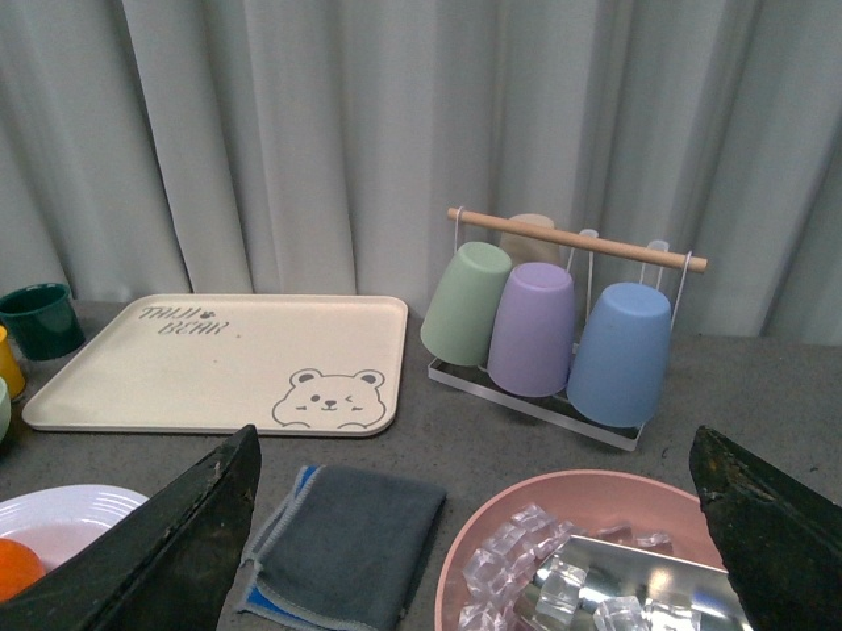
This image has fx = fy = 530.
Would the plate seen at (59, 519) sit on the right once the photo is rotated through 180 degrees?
Yes.
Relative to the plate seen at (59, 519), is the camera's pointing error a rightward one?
Yes.
